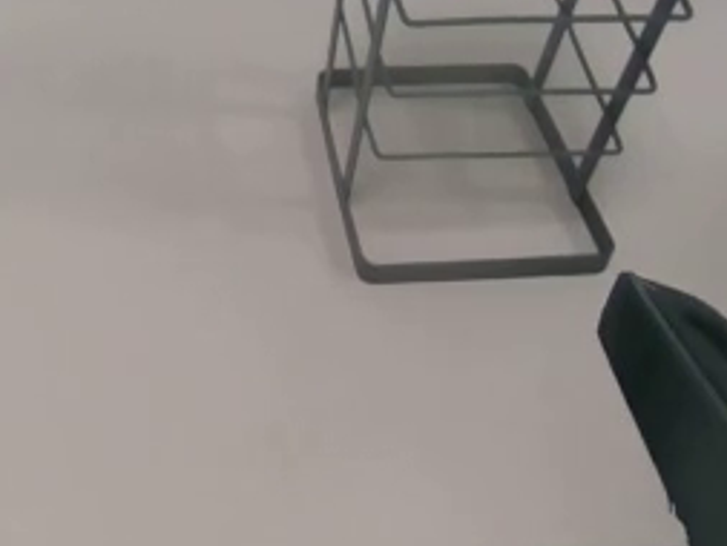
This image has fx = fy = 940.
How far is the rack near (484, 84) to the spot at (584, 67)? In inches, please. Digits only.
2.6

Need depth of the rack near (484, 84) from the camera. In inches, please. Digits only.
22.1

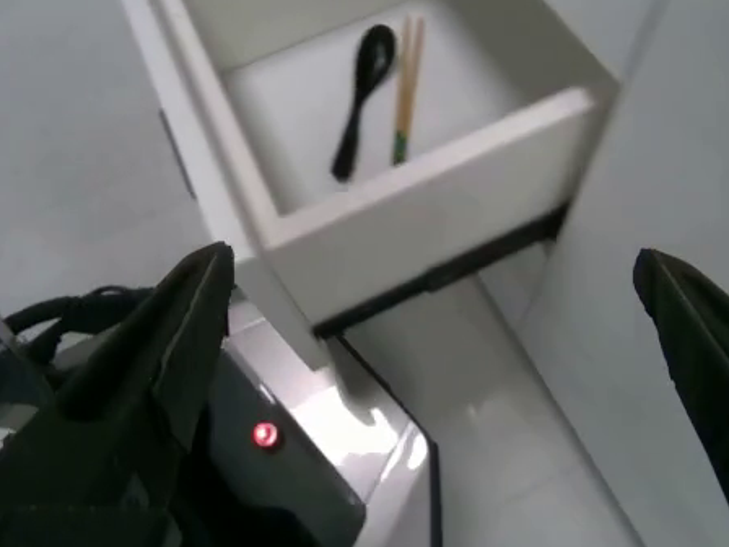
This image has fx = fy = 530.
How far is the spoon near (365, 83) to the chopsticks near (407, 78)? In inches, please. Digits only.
1.8

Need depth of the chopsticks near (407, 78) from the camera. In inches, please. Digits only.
21.3

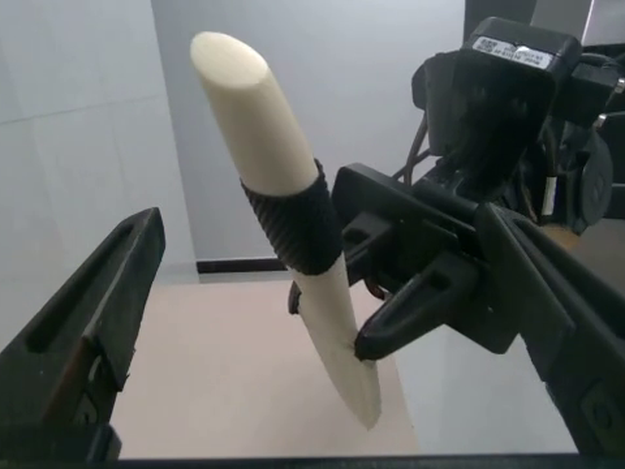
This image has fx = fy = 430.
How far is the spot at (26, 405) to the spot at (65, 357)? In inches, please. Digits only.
0.4

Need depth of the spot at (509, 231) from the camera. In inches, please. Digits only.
4.5

